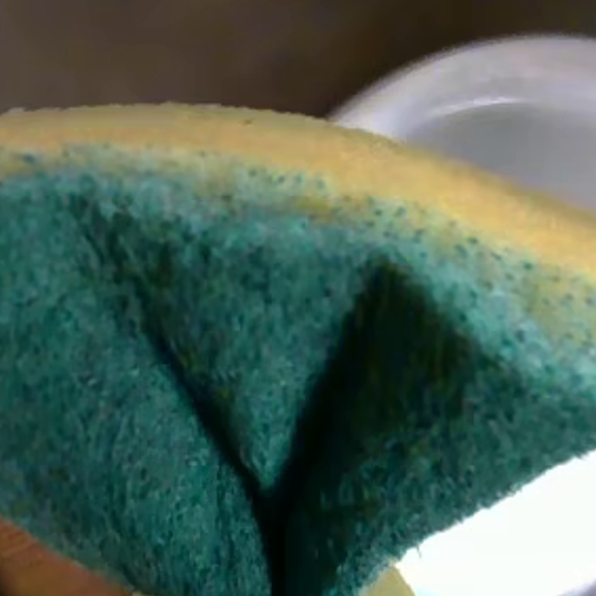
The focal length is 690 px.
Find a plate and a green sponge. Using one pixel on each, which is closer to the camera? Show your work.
Plate: pixel (563, 582), depth ≈ 22.7 cm
Green sponge: pixel (236, 361), depth ≈ 6.4 cm
Depths: 6.4 < 22.7
Answer: green sponge
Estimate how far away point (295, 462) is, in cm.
6.9
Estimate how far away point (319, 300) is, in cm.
6.2
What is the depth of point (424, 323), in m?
0.06
